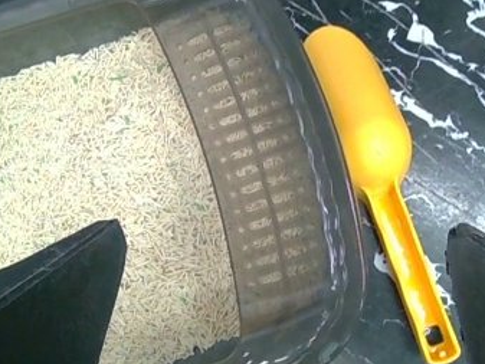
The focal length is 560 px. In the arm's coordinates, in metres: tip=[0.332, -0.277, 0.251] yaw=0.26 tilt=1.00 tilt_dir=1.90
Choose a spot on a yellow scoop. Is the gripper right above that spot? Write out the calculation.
Yellow scoop: at (374, 133)
Where the gripper would land: (312, 236)
Gap right in the image ≈ 0.034 m
Gap up in the image ≈ 0.063 m
Image right, in the arm's axes = (cos(yaw), sin(yaw)) = (cos(0.26), sin(0.26)) = (0.966, 0.257)
Image up, in the arm's axes = (-sin(yaw), cos(yaw)) = (-0.257, 0.966)
Move = gap right × image right + gap up × image up = 0.034 × (0.966, 0.257) + 0.063 × (-0.257, 0.966) = (0.017, 0.070) m
Goal = tip + move = (0.332, -0.277) + (0.017, 0.070) = (0.349, -0.207) m
Distance to move = √(0.017² + 0.070²) = 0.072 m
Lined up (within 0.02 m)? 0.072 ≥ 0.02, so no
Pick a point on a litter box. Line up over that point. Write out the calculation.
Litter box: at (301, 287)
Where the gripper would land: (312, 236)
Gap right in the image ≈ -0.006 m
Gap up in the image ≈ -0.026 m
Image right, in the arm's axes = (cos(yaw), sin(yaw)) = (cos(0.26), sin(0.26)) = (0.966, 0.257)
Image up, in the arm's axes = (-sin(yaw), cos(yaw)) = (-0.257, 0.966)
Move = gap right × image right + gap up × image up = -0.006 × (0.966, 0.257) + (-0.026) × (-0.257, 0.966) = (0.001, -0.027) m
Goal = tip + move = (0.332, -0.277) + (0.001, -0.027) = (0.333, -0.304) m
Distance to move = √(0.001² + (-0.027)²) = 0.027 m
Lined up before moving (within 0.02 m)? 0.027 ≥ 0.02, so no
